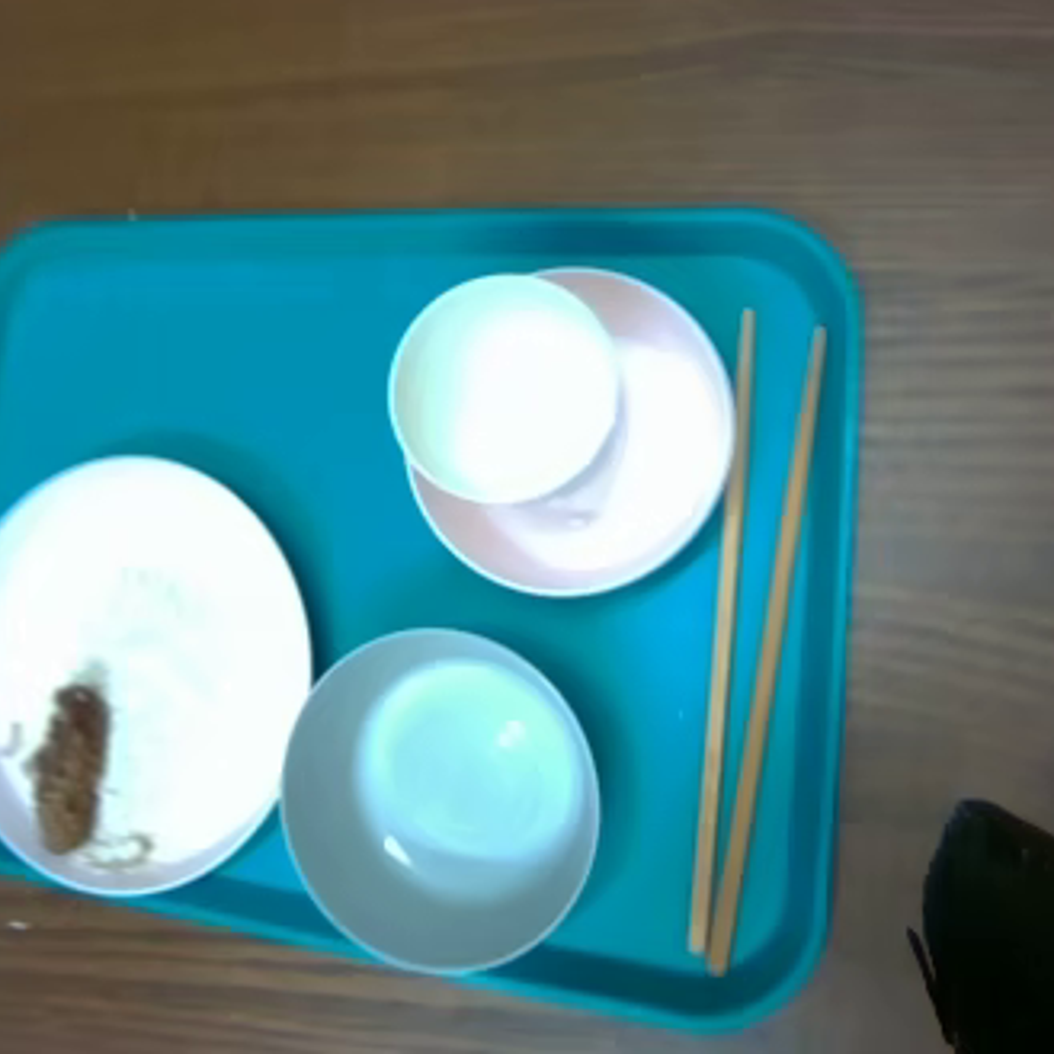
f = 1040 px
The cup at (504, 392): how wide? -> 7.7 centimetres
The round white plate at (126, 594) from the cup at (504, 392), distance? -> 22.3 centimetres
What's the camera's distance to the cup at (504, 392)? -> 34.3 centimetres
At what distance from the camera does the round white plate at (126, 594) appear? -> 47.2 centimetres
